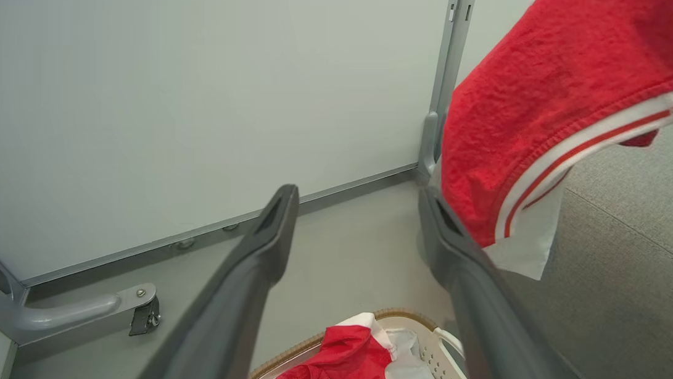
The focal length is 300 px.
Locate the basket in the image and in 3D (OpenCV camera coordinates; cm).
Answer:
[414, 320], at (11.3, 18.6, 42.8)

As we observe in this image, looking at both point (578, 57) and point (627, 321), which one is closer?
point (578, 57)

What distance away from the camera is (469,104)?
19.8cm

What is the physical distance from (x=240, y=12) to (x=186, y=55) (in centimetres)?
11.3

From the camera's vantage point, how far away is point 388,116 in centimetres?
74.9

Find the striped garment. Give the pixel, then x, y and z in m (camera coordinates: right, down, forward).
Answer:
[571,78], at (0.129, -0.061, 0.153)

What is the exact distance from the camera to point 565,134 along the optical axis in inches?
6.12

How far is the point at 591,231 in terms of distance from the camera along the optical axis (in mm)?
350

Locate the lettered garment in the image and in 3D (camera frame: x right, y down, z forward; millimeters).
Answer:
(330,376), at (-6, 230, 373)

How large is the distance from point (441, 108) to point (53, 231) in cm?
90.0

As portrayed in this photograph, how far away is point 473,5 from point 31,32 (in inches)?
32.69

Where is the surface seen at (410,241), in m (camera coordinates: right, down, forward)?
(0.186, 0.129, 0.743)

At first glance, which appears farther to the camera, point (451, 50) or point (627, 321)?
point (451, 50)

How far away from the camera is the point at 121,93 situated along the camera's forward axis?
18.48 inches

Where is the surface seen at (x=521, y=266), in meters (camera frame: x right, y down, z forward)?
(0.172, 0.072, 0.270)

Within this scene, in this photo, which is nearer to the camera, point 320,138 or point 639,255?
point 639,255

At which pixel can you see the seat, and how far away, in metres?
(651,244), 0.309 metres

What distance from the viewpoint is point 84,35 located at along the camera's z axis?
40.9cm

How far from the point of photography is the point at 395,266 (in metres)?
0.69

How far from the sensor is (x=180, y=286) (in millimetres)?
645

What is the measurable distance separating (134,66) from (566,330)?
0.74 meters
